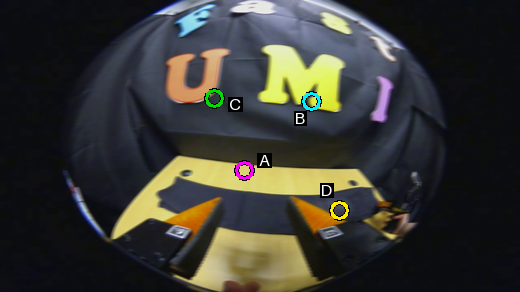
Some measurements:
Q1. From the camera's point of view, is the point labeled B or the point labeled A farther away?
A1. The point labeled A.

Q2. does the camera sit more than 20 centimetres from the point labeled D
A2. Yes.

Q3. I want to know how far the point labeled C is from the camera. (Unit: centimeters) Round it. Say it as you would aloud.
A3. Forty-six centimetres.

